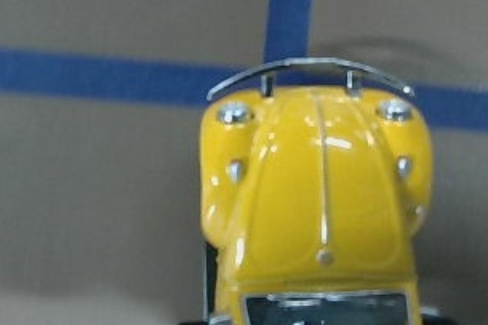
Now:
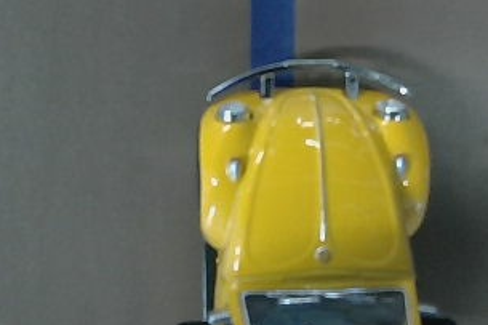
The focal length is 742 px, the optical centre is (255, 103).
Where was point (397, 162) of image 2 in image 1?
moved
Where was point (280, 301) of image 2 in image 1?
moved
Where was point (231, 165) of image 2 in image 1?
moved
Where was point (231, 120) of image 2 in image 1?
moved
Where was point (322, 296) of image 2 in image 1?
moved
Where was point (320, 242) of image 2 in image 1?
moved
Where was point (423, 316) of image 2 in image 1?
on the gripper
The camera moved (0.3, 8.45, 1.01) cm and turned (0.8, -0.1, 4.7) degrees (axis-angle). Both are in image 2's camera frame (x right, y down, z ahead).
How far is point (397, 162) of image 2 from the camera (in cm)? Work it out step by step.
In image 1: it moved, so can't triangulate
Estimated depth ~ 14.9 cm
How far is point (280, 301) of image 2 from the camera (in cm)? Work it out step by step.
In image 1: it moved, so can't triangulate
Estimated depth ~ 13.7 cm
